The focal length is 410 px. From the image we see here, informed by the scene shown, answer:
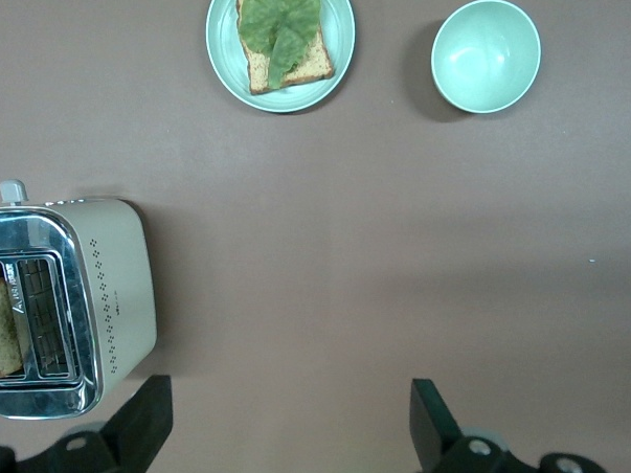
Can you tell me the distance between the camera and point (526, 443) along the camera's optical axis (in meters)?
0.64

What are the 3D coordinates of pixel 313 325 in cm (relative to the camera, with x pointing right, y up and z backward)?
(-0.3, -13.9, -62.5)

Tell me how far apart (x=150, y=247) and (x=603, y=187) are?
2.207ft

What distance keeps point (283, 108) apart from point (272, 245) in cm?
19.6

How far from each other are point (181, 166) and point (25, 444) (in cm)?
54.4

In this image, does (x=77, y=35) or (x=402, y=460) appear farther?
(x=402, y=460)

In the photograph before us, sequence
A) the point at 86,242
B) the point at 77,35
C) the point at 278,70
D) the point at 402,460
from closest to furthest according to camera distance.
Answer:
the point at 86,242 < the point at 278,70 < the point at 77,35 < the point at 402,460

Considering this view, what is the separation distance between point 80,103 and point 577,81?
702 millimetres

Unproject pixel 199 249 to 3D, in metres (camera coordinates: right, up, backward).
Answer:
(-0.175, -0.020, -0.613)

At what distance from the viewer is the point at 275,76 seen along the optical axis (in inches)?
21.34

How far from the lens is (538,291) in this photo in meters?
0.61

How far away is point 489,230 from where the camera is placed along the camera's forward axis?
0.59 m

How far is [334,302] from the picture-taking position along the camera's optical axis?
618 millimetres

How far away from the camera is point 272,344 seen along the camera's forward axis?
2.073ft

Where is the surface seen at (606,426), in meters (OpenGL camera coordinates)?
(0.466, -0.304, -0.634)

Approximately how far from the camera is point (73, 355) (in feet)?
1.54

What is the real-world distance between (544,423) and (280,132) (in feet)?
2.02

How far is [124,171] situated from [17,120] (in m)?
0.17

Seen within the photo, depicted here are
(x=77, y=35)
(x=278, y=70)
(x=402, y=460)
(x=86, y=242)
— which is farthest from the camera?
(x=402, y=460)

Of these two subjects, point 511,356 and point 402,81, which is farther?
point 511,356

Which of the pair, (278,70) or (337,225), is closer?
(278,70)

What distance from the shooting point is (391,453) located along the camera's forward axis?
65.3cm

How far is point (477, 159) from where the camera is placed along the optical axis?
1.904ft
